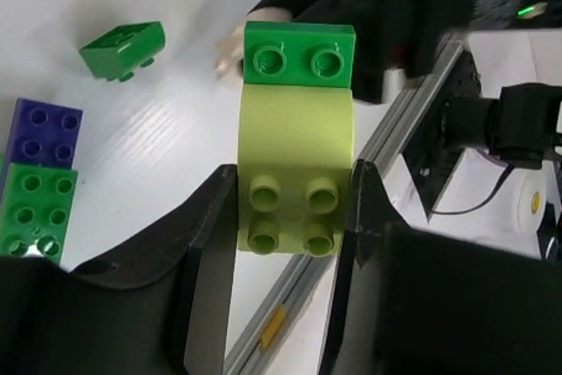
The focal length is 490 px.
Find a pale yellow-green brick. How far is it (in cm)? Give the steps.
Location: (295, 129)
Endpoints: (292, 252), (298, 87)
Size in pixels = sqrt((298 - 292)**2 + (252 - 87)**2) = 165 px
Actual size ~ 4.9 cm
Depth = focal length * actual size / size in pixels = 490 * 4.9 / 165 = 14.6 cm
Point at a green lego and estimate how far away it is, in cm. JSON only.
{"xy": [124, 49], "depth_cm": 25.6}
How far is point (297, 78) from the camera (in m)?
0.142
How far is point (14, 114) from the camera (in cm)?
24.4
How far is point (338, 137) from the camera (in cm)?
13.5
